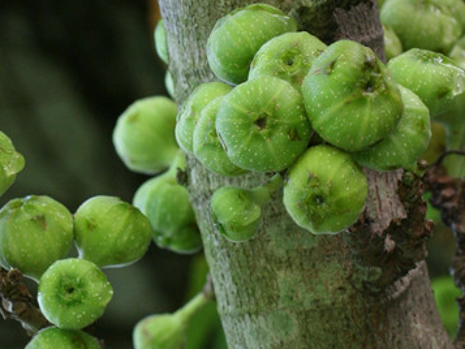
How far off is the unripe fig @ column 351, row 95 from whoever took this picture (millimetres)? 475 millimetres
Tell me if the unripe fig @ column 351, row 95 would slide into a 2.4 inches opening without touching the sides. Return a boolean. true
